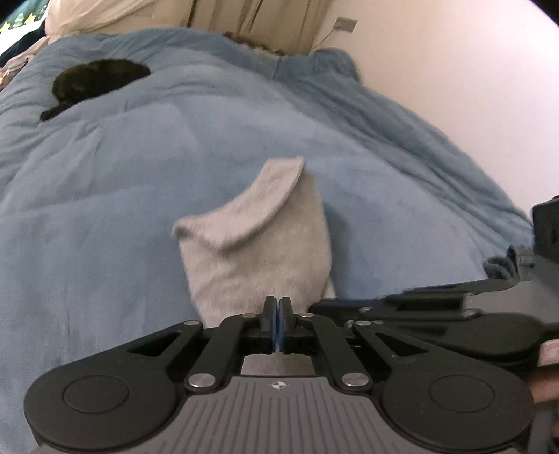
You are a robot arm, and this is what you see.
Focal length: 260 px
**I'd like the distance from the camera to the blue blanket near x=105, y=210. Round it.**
The blue blanket near x=105, y=210 sits about 0.22 metres away.

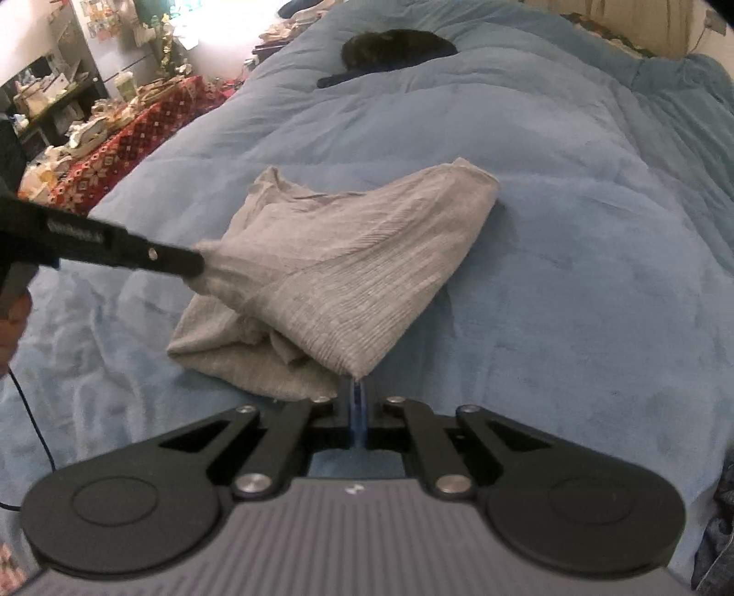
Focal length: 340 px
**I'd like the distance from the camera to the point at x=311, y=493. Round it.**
The point at x=311, y=493 sits about 0.06 metres away.

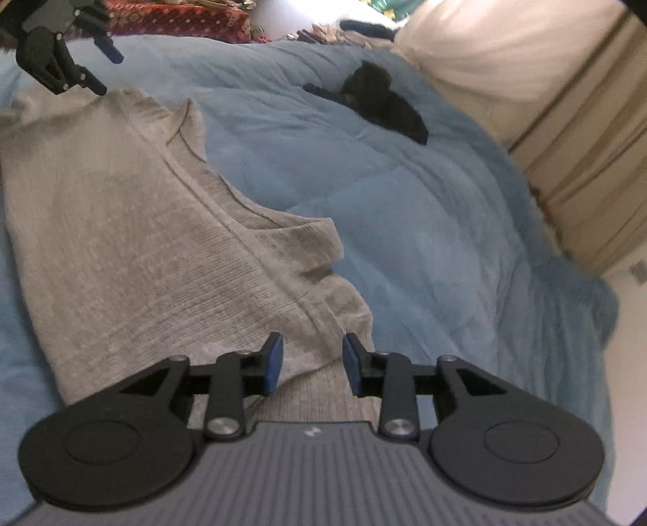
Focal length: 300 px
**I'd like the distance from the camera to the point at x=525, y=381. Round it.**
The point at x=525, y=381 sits about 0.52 metres away.

